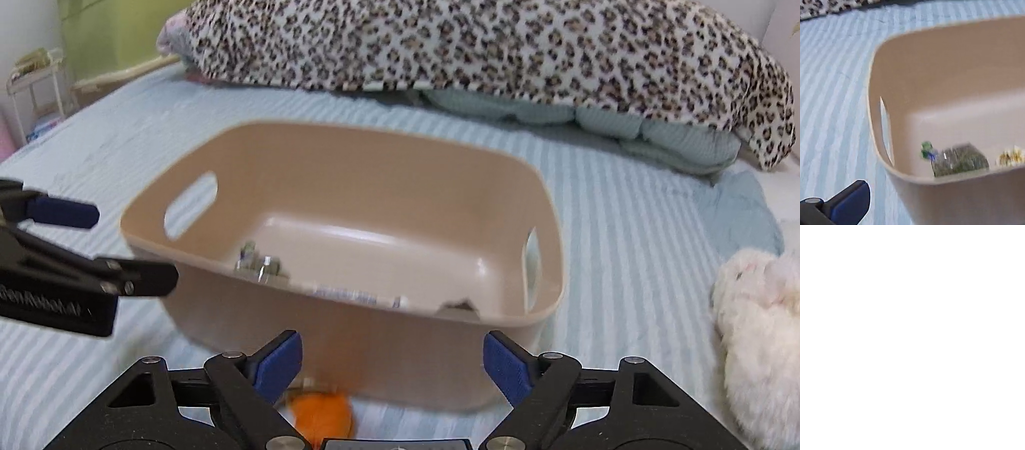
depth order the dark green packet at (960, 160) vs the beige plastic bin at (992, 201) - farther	the dark green packet
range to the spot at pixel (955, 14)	588 millimetres
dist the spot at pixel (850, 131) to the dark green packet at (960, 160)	153 millimetres
